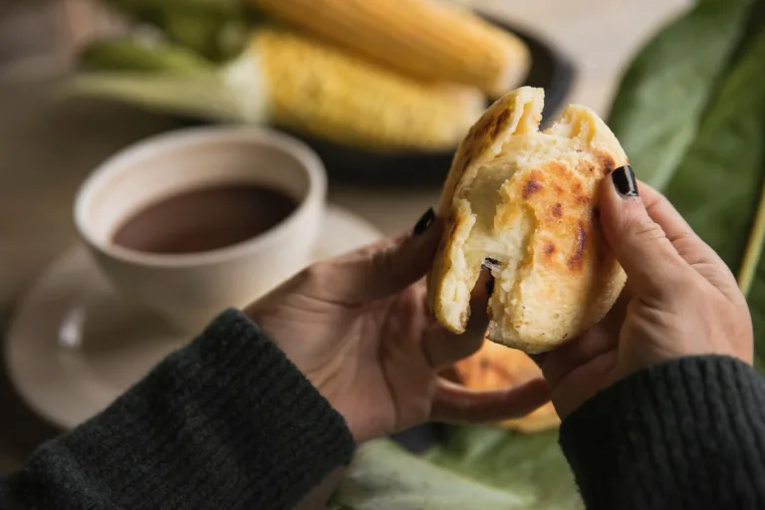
As the crow flies, the black plate @ (439, 162) to the white saucer @ (107, 332) is 0.179 m.
Along the camera's viewing axis, the white saucer is 0.504 m out.
The actual distance between the corn bread roll @ (528, 224) and the corn cob @ (306, 96) is close to 0.265 m.
The 3D distance between the hot chocolate in cup @ (202, 218) and the surface at (421, 332) comes to 0.125 m.
